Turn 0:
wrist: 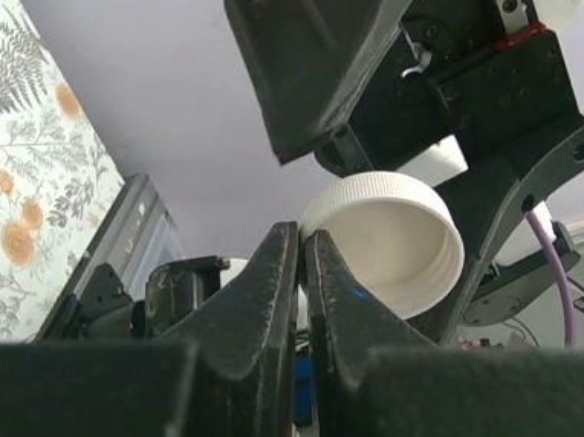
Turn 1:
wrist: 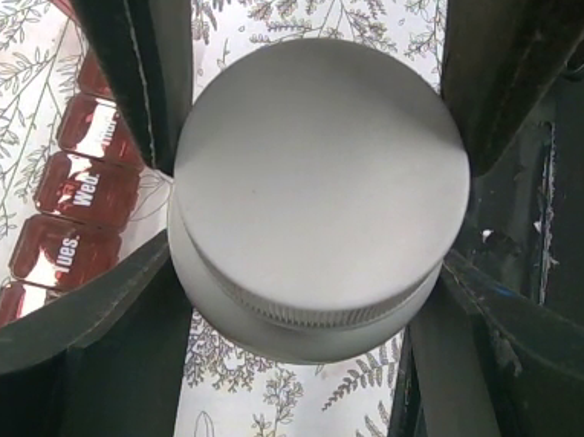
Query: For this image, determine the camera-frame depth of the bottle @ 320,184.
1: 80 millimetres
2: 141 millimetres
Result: 1: 80 millimetres
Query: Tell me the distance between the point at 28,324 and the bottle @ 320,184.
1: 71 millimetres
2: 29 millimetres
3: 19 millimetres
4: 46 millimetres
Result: 4: 46 millimetres
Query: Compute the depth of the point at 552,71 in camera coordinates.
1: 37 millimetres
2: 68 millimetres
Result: 2: 68 millimetres
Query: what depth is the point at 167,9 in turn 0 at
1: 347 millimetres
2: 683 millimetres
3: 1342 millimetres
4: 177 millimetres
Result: 2: 683 millimetres
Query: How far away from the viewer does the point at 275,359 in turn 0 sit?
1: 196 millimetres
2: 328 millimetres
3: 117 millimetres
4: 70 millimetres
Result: 4: 70 millimetres
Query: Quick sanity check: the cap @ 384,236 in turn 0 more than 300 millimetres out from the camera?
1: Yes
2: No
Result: 2: No
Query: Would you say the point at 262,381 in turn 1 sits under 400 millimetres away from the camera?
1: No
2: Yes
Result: 2: Yes
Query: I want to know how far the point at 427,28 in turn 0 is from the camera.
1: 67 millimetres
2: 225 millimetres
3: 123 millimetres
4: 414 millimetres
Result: 2: 225 millimetres
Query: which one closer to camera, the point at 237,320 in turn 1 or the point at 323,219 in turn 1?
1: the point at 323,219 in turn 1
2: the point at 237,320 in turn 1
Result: 1: the point at 323,219 in turn 1
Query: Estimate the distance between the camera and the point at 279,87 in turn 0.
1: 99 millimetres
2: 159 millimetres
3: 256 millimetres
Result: 2: 159 millimetres
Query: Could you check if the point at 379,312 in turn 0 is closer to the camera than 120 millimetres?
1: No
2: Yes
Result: 2: Yes
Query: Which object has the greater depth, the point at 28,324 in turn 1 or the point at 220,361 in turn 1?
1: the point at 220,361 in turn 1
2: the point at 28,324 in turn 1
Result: 1: the point at 220,361 in turn 1
